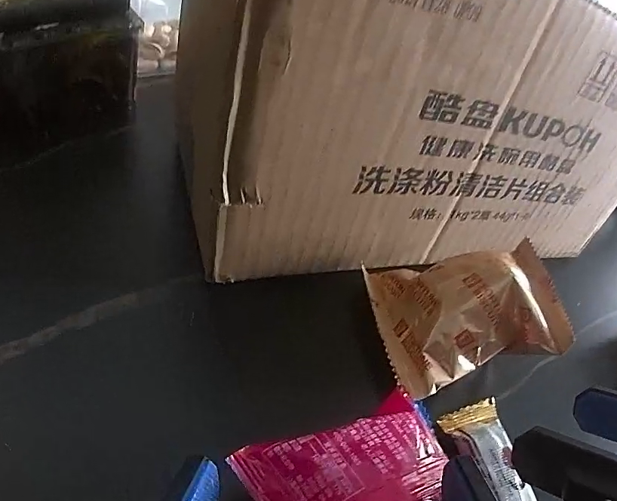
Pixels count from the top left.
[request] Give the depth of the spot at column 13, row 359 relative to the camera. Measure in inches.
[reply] 5.8
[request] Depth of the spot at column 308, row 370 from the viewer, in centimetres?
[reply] 17.0
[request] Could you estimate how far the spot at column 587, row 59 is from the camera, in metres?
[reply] 0.152
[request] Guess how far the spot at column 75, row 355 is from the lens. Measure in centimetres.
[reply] 15.5
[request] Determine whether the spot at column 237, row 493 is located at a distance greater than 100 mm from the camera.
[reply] yes
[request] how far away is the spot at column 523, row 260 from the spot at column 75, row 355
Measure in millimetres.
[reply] 192
